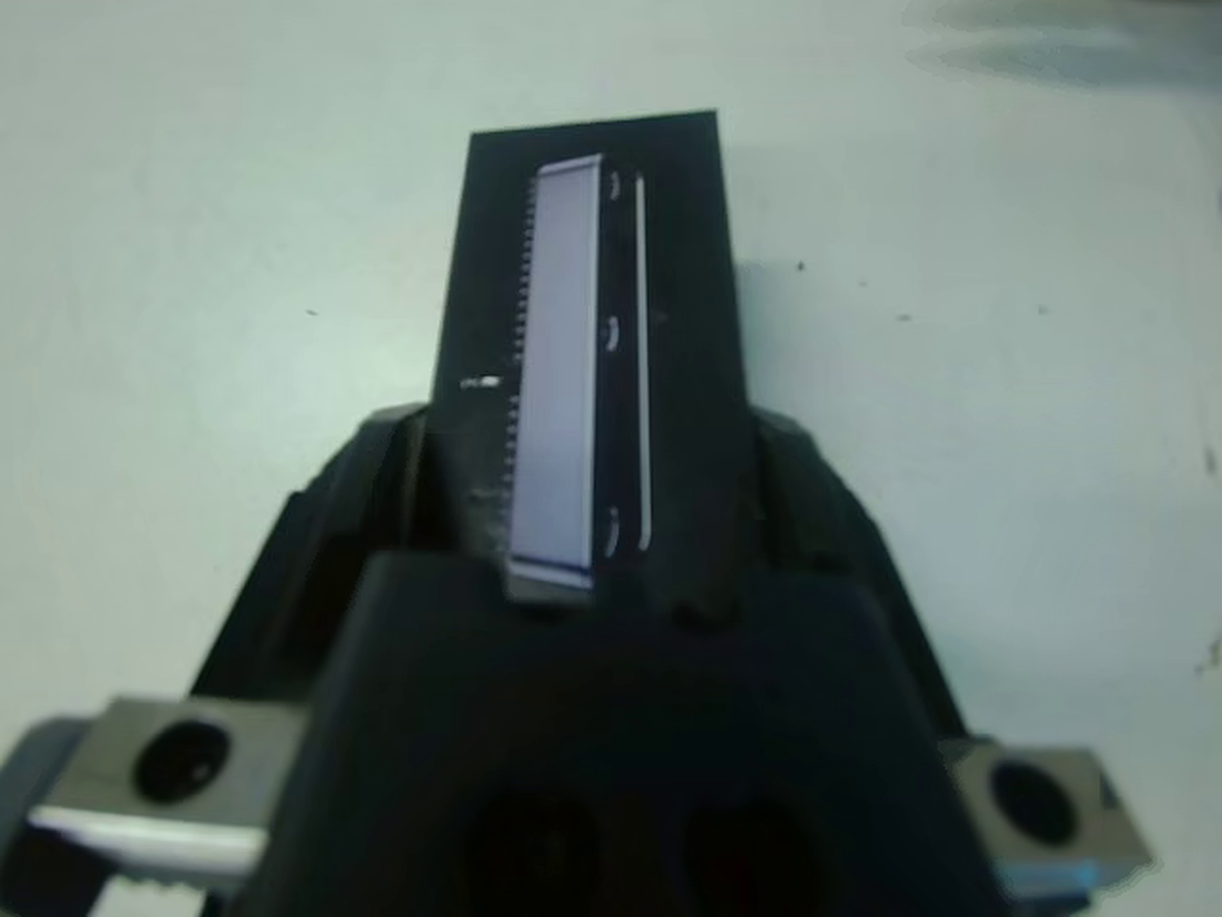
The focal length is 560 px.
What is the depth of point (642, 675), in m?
0.049
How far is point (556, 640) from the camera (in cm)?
5.2
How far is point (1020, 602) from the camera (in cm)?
15.2
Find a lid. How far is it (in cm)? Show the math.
Pixel: (575, 325)
Edges: (436, 373), (739, 358)
Size in pixels = √((739 - 436)² + (373 - 358)²) = 303 px
Physical size ≈ 5.5 cm
Depth = focal length · physical size / size in pixels = 560 · 5.5 / 303 = 10.2 cm
